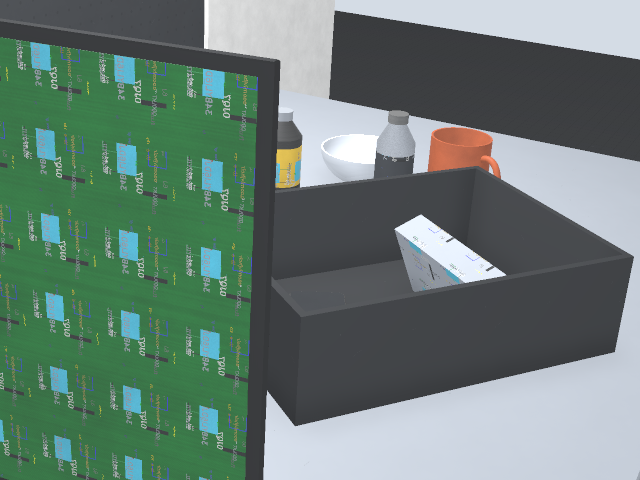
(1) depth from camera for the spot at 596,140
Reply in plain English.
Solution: The camera is separated from the spot at 596,140 by 4027 millimetres.
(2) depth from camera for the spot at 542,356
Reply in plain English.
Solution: The camera is separated from the spot at 542,356 by 1094 millimetres.
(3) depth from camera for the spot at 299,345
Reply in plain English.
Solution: The camera is separated from the spot at 299,345 by 939 millimetres.
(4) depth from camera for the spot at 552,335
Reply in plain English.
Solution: The camera is separated from the spot at 552,335 by 1088 millimetres.
